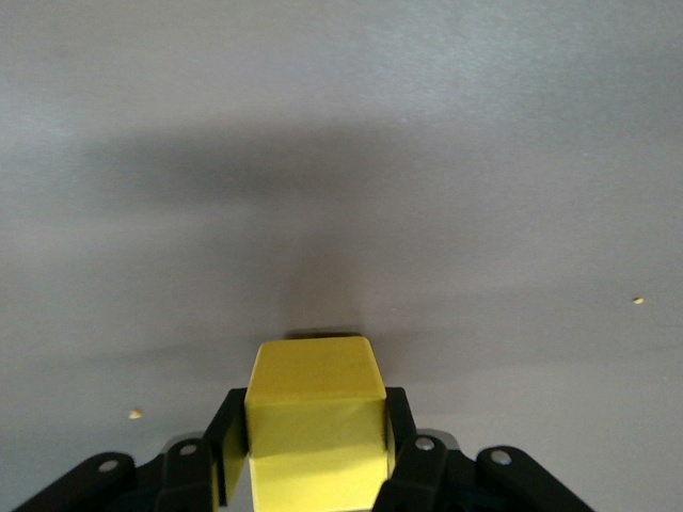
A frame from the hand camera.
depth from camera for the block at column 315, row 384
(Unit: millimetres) 153mm.
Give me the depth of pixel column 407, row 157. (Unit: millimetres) 168mm.
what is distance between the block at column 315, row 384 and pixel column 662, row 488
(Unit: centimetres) 20.5cm.
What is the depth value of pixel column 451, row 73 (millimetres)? 157mm.
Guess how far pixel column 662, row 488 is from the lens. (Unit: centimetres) 21.8cm.
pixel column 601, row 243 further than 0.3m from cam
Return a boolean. False
